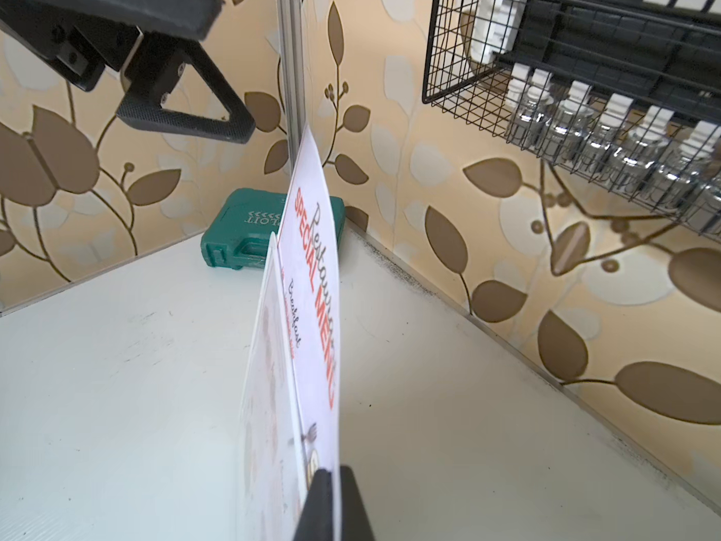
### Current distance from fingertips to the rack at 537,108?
0.258 m

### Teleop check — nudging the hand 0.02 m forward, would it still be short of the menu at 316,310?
Yes

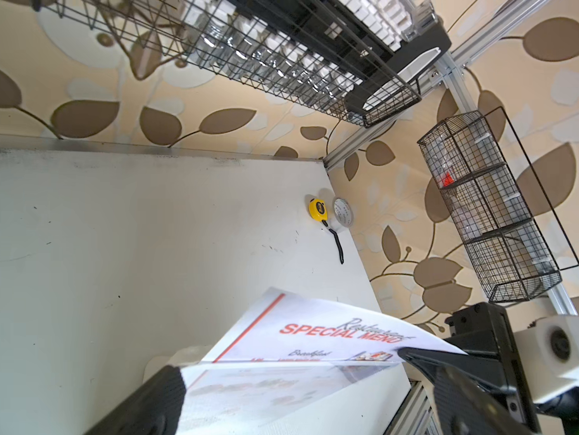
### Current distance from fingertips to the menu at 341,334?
0.078 m

